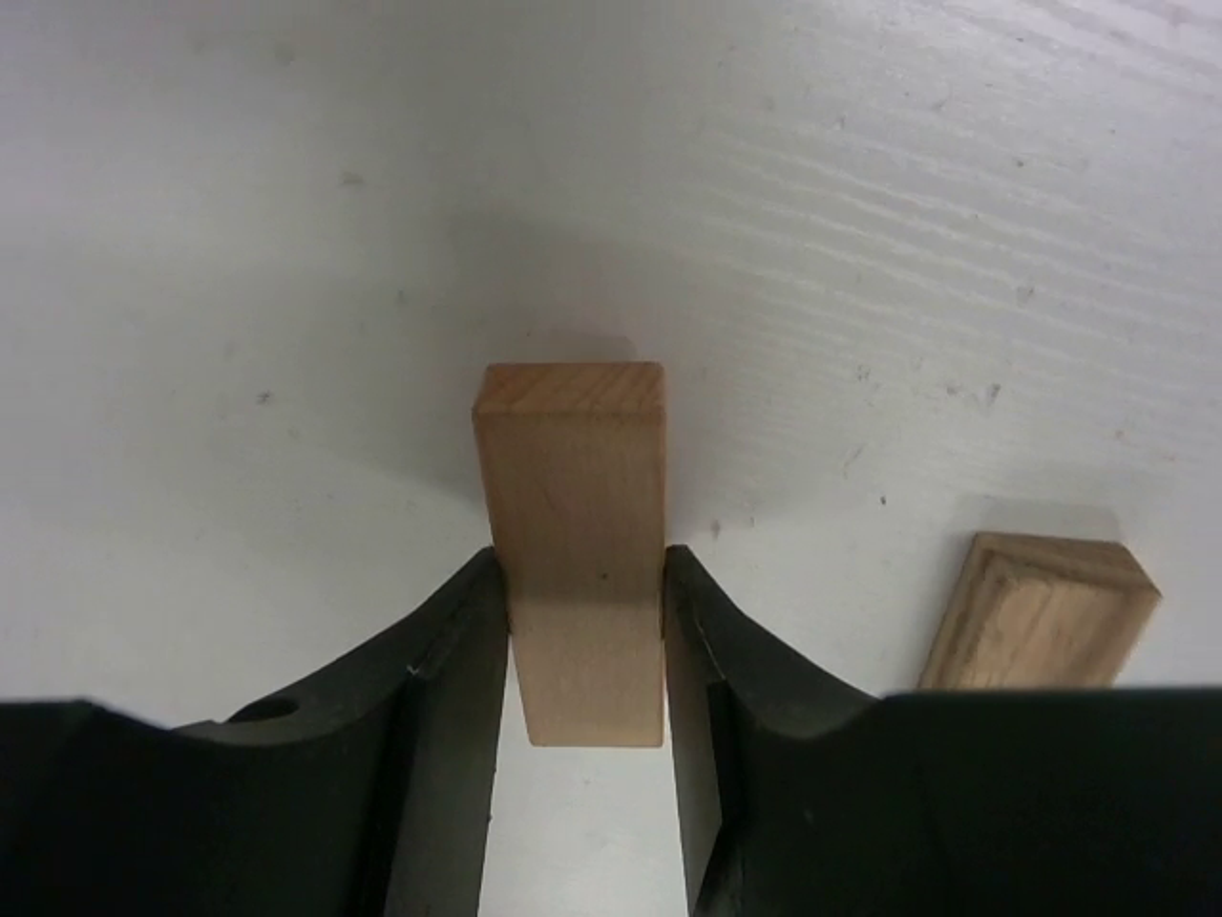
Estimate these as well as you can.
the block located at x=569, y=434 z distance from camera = 120 mm
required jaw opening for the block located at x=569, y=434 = 30 mm
